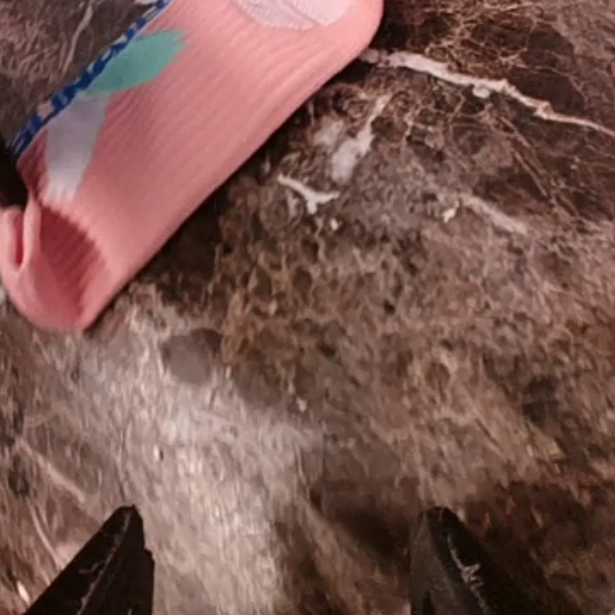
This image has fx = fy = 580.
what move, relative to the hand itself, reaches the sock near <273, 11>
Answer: Left by 0.1 inches; up by 3.1 inches; forward by 4.4 inches
